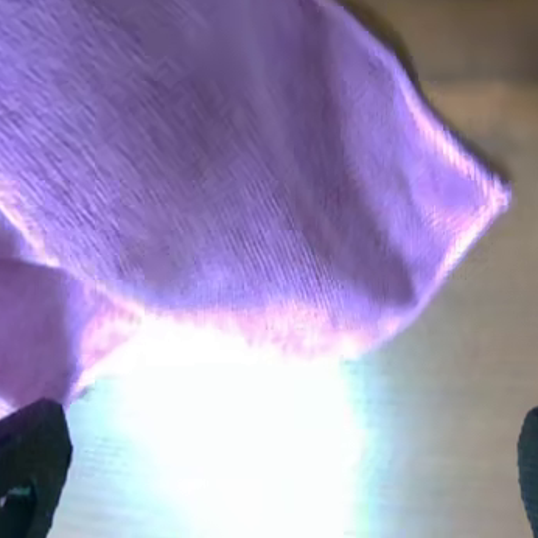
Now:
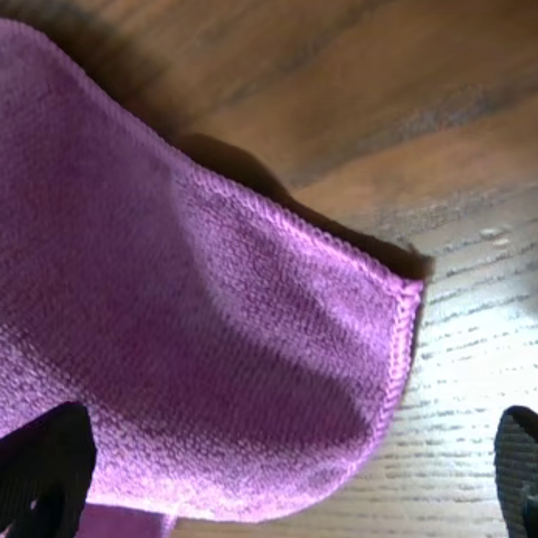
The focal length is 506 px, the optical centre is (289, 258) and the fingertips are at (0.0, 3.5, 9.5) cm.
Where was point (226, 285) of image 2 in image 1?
[364, 141]
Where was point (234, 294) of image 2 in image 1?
[368, 152]
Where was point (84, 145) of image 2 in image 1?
out of view
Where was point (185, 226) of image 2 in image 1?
[343, 74]
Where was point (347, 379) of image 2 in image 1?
[411, 256]
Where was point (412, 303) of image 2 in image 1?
[495, 213]
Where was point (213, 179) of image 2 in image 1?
[376, 44]
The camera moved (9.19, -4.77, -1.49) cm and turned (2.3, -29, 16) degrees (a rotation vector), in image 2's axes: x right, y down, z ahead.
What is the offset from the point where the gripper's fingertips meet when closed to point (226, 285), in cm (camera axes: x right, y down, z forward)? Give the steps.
Match in image 1: (364, 141)
Lens distortion: small
Corrected for the turn = (364, 141) rotated by (-2.3, 29, -16) degrees = (624, 79)
Shift in x = 624 − 226 = 398 px
Pixels from centre = 624 − 289 = 335 px
Depth = (focal length × move right − pixels from centre × move ahead) ÷ shift = (506 × 9.19 − 335 × (-1.49)) ÷ 398 = (4650.14 − (-499.15)) ÷ 398 = 5149.29 ÷ 398 = 12.9 cm
Right of the camera = (x − centre x) × depth ÷ focal length = (226 − 289) × 12.9 ÷ 506 = -1.6 cm
Down from the camera = (y − centre y) × depth ÷ focal length = (285 − 258) × 12.9 ÷ 506 = 0.7 cm
From the fingertips = (right, down, depth) − fingertips = (-1.6, 0.7, 12.9) − (0.0, 3.5, 9.5) = (-1.6, -2.8, 3.4) cm
Would the fingertips close on that exact spot? no
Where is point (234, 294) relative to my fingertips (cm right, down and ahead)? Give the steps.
Match in image 1: (368, 152)
Lens distortion: small
Corrected for the turn = (368, 152) rotated by (-2.3, 29, -16) degrees = (634, 89)
Shift in x = 634 − 234 = 400 px
Pixels from centre = 634 − 289 = 345 px
Depth = (focal length × move right − pixels from centre × move ahead) ÷ shift = (506 × 9.19 − 345 × (-1.49)) ÷ 400 = (4650.14 − (-514.05)) ÷ 400 = 5164.19 ÷ 400 = 12.9 cm
Right of the camera = (x − centre x) × depth ÷ focal length = (234 − 289) × 12.9 ÷ 506 = -1.4 cm
Down from the camera = (y − centre y) × depth ÷ focal length = (294 − 258) × 12.9 ÷ 506 = 0.9 cm
From the fingertips = (right, down, depth) − fingertips = (-1.4, 0.9, 12.9) − (0.0, 3.5, 9.5) = (-1.4, -2.6, 3.4) cm
Would the fingertips close on that exact spot? no
